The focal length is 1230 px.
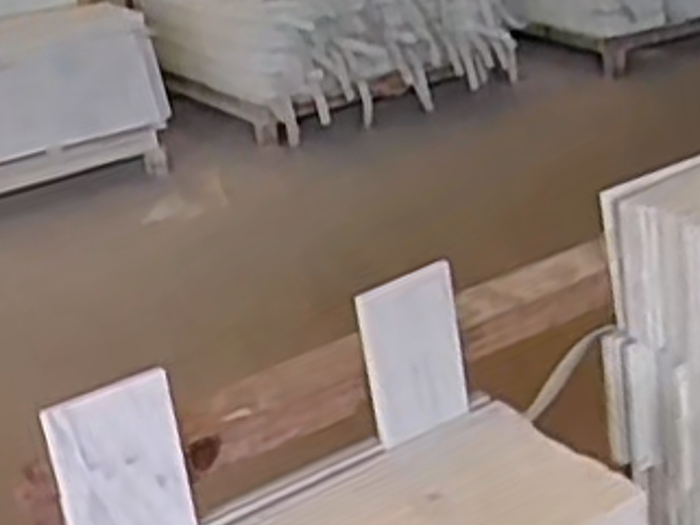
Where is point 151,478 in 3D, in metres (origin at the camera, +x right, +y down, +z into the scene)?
(-0.156, 0.171, 0.968)

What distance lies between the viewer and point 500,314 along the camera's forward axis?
1231 mm

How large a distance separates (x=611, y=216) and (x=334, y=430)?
0.38 meters

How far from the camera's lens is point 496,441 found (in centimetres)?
110.9

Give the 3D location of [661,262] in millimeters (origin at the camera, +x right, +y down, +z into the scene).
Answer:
(310, 0, 1206)

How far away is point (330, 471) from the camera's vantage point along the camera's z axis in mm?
1105

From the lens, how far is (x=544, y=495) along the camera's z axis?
1.01 metres

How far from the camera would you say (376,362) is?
1097 millimetres

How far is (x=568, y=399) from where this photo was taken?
1.33 meters

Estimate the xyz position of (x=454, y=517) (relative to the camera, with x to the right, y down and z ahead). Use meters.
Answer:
(0.086, 0.209, 0.987)

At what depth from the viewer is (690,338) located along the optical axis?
1.21 metres

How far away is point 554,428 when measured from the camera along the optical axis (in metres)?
1.34

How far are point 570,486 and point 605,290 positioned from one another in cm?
31.7

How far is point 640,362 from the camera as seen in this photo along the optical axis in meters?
1.27

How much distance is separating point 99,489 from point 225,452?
0.13m
